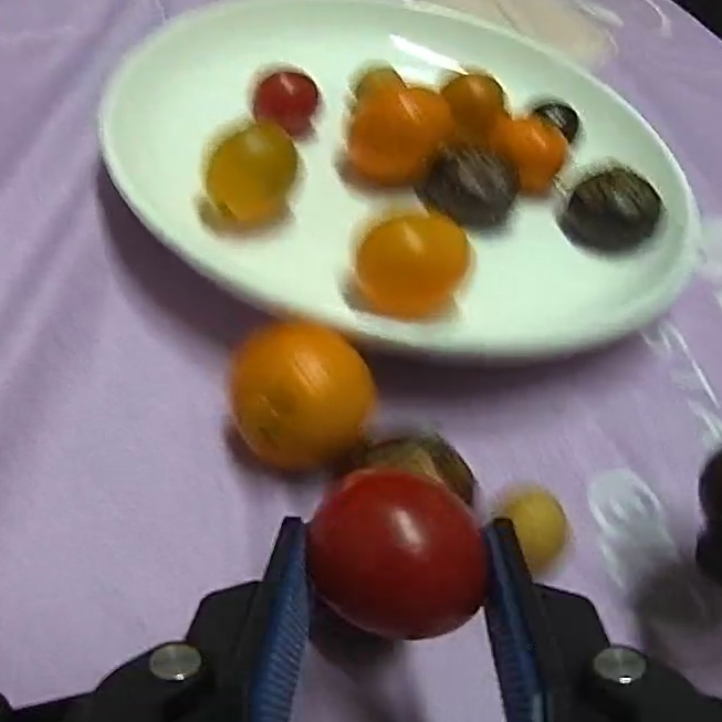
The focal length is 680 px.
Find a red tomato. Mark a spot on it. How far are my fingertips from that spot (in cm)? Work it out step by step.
Where the fingertips would meet: pixel (391, 539), depth ≈ 13.1 cm
Red tomato: pixel (397, 552), depth ≈ 10.1 cm
Forward = object depth − fingertip depth = 10.1 − 13.1 = -3.0 cm
Right of the fingertips ≈ 0.1 cm
Down from the fingertips ≈ -0.6 cm
Total distance = √(forward² + right² + down²) = √((-3.0)² + 0.1² + (-0.6)²) = 3.1 cm
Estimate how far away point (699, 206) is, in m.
0.34
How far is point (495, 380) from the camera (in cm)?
23.2
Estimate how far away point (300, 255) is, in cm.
24.3
